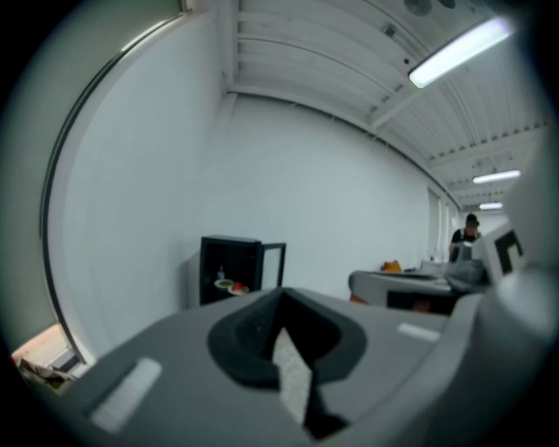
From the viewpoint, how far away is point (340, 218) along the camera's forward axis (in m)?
1.44

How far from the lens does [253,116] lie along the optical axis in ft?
4.14

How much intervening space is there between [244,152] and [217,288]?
1.27 m

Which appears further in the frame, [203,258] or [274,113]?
[274,113]

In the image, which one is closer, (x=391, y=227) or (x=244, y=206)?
(x=244, y=206)

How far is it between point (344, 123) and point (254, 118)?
4.238ft

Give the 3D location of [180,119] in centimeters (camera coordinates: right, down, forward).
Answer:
(-67.5, -70.5, 61.3)

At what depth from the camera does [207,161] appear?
44.16 inches

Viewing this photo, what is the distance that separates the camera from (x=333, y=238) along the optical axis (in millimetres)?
1409

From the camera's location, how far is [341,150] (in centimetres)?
148.8

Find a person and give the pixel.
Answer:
[468, 233]

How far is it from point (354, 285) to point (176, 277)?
125.9 cm

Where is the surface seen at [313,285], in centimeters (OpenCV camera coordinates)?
(35.7, 68.8, 134.4)

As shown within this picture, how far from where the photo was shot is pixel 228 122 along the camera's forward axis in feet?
3.85

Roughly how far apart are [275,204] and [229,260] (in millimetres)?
674

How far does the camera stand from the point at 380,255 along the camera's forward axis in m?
1.57

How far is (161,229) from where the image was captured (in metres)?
0.68
